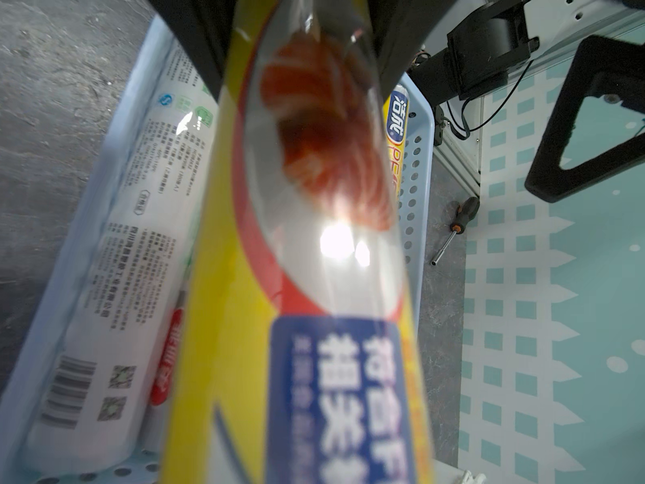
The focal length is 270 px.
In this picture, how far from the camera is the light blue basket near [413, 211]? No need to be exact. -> about 0.29m
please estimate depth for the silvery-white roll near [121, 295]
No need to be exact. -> about 0.13m
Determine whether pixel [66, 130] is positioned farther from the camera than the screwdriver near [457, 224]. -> no
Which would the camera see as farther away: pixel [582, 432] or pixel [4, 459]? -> pixel [582, 432]
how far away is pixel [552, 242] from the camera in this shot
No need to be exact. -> about 0.53m
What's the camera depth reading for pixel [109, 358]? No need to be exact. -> about 0.13m
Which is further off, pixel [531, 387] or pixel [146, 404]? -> pixel [531, 387]
